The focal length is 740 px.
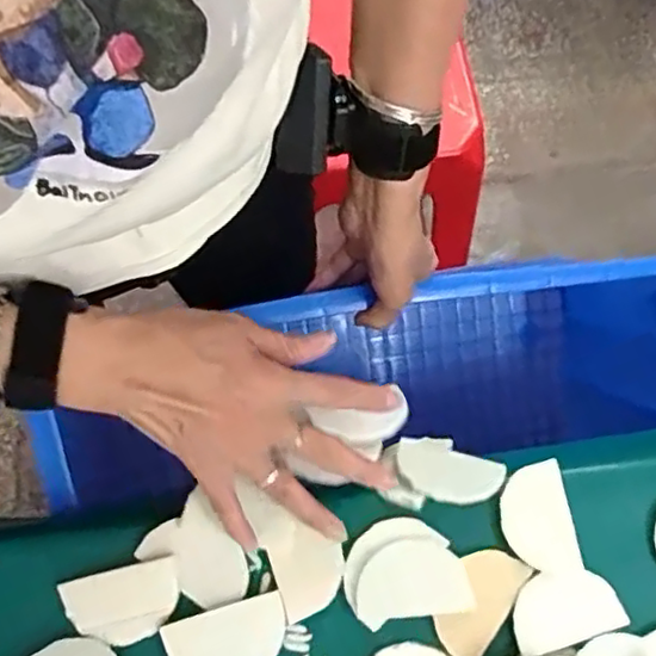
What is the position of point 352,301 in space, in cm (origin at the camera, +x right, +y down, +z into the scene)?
(1.8, -1.9, 52.9)

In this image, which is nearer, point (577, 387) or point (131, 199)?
point (131, 199)

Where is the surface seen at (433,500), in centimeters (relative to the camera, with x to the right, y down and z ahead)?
(6.6, 10.7, 45.3)

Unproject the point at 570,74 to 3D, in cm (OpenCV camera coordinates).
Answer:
(45.8, -47.6, 140.0)

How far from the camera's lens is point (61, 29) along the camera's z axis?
195 millimetres

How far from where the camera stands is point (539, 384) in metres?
0.79

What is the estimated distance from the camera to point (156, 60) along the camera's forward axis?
23.0cm

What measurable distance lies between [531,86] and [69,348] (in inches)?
49.40

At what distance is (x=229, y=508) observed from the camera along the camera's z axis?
0.42 metres

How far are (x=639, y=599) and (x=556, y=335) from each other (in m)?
0.41

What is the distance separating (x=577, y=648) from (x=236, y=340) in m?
0.27

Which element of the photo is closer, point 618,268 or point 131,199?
point 131,199

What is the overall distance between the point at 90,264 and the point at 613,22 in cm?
140.2

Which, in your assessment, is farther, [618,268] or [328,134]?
[618,268]

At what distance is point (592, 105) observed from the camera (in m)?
1.39

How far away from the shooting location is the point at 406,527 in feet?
1.48

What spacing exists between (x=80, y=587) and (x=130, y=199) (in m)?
0.24

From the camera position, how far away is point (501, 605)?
1.424ft

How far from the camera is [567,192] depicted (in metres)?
1.37

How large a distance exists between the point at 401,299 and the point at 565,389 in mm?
361

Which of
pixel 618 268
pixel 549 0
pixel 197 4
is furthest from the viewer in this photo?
pixel 549 0

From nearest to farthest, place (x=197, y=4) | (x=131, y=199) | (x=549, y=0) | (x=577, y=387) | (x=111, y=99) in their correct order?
(x=197, y=4)
(x=111, y=99)
(x=131, y=199)
(x=577, y=387)
(x=549, y=0)

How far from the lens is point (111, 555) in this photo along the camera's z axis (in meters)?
0.45
